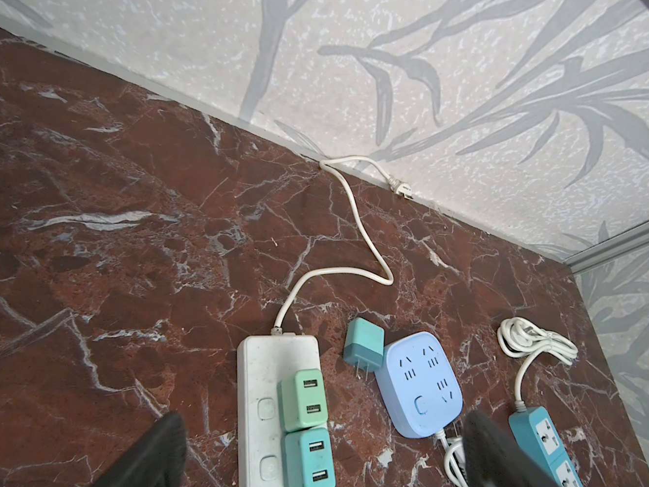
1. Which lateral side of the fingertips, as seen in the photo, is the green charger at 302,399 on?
left
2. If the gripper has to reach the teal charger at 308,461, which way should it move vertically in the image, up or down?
down
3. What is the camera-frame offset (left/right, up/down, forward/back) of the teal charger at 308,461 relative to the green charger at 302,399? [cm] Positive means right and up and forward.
0.6, -3.5, -1.8
